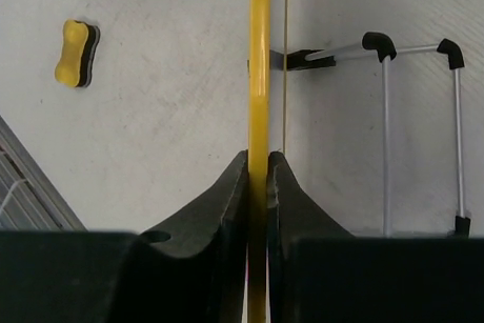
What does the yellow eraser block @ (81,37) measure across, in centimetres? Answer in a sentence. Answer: The span of the yellow eraser block @ (81,37) from edge to edge is 3.3 cm.
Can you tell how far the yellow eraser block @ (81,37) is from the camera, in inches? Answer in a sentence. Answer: Looking through the camera, the yellow eraser block @ (81,37) is about 17.5 in away.
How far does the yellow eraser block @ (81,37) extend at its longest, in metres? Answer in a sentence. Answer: In real life, the yellow eraser block @ (81,37) is about 0.072 m long.
